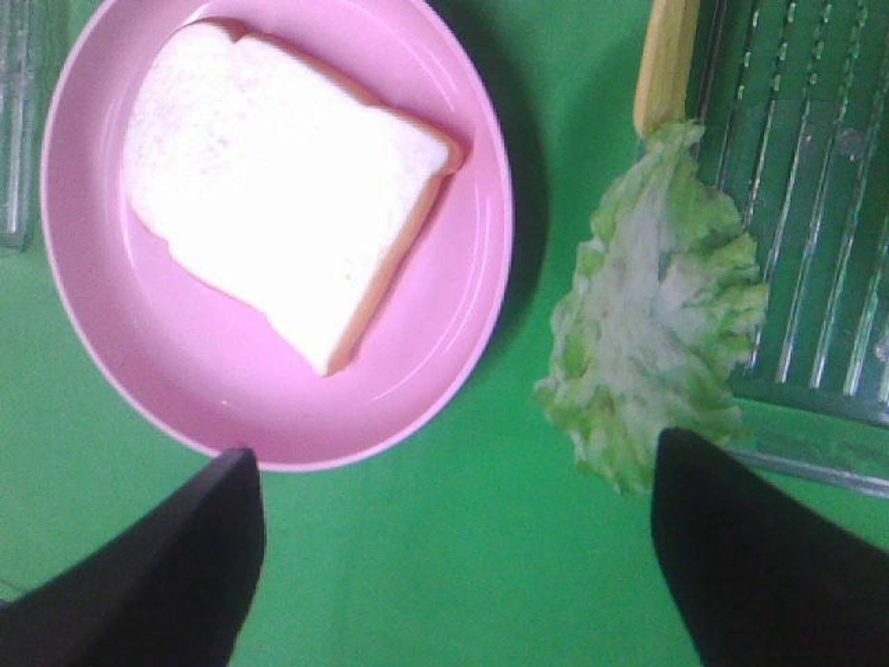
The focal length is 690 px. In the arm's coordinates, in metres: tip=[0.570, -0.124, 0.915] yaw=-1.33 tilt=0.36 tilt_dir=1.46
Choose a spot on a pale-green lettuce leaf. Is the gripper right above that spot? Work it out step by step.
Pale-green lettuce leaf: at (653, 348)
Going straight down, the gripper lands at: (575, 292)
Gap right in the picture ≈ 0.032 m
Gap up in the picture ≈ -0.006 m
Picture right, in the arm's axes = (cos(yaw), sin(yaw)) = (cos(-1.33), sin(-1.33)) = (0.238, -0.971)
Picture up, in the arm's axes = (-sin(yaw), cos(yaw)) = (0.971, 0.238)
Move = gap right × picture right + gap up × picture up = 0.032 × (0.238, -0.971) + (-0.006) × (0.971, 0.238) = (0.002, -0.033) m
Goal = tip + move = (0.570, -0.124) + (0.002, -0.033) = (0.572, -0.157) m
Distance to move = √(0.002² + (-0.033)²) = 0.033 m
Lined up (within 0.02 m)? 0.033 ≥ 0.02, so no
